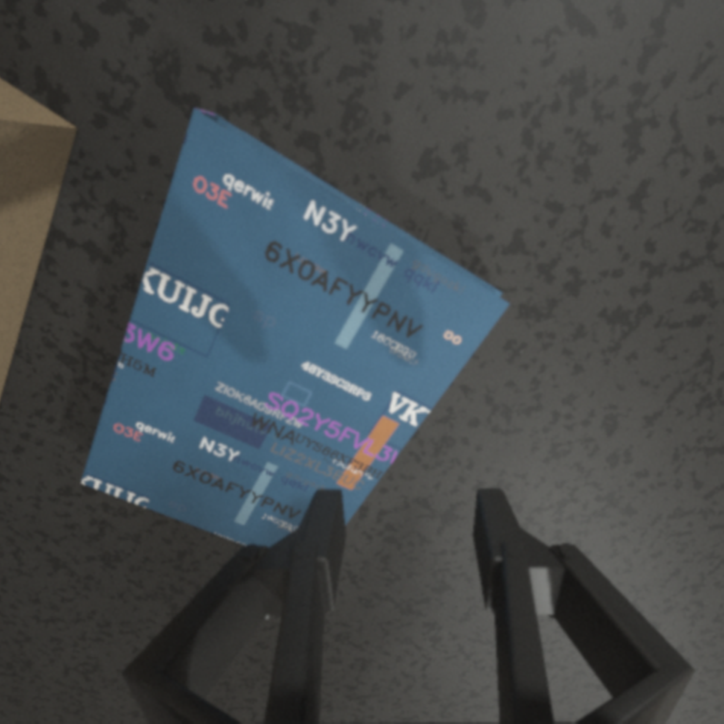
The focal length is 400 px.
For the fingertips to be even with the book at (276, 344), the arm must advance 3.7 cm.
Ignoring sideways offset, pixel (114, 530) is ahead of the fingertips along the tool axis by 5.4 cm.
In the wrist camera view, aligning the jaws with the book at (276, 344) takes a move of 5.1 cm left and 4.9 cm up.
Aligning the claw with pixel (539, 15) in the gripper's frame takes 4.0 cm right and 15.1 cm up.
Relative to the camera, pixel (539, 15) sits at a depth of 11.9 cm.
